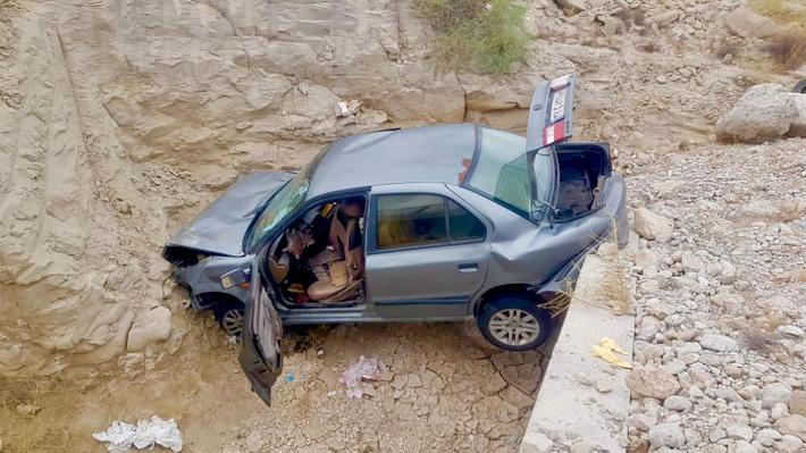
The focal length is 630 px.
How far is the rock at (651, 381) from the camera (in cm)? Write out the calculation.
Edges: (627, 379), (680, 387)
Real span ≈ 26.4 cm
Apparent span = √((680 - 627)² + (387 - 379)²) = 54 px
Distance from the camera = focal length · real span / apparent span = 630 · 26.4 / 54 = 308.0 cm
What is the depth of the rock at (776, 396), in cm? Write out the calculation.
Edges: (761, 393), (792, 393)
Real span ≈ 14.5 cm
Apparent span = 792 - 761 = 31 px
Distance from the camera = focal length · real span / apparent span = 630 · 14.5 / 31 = 294.7 cm
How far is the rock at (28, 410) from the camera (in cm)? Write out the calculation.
Edges: (16, 407), (40, 408)
Real span ≈ 17.7 cm
Apparent span = √((40 - 16)² + (408 - 407)²) = 24 px
Distance from the camera = focal length · real span / apparent span = 630 · 17.7 / 24 = 464.6 cm
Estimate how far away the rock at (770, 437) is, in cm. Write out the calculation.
Edges: (755, 436), (781, 436)
Real span ≈ 11.1 cm
Apparent span = 781 - 755 = 26 px
Distance from the camera = focal length · real span / apparent span = 630 · 11.1 / 26 = 269.0 cm
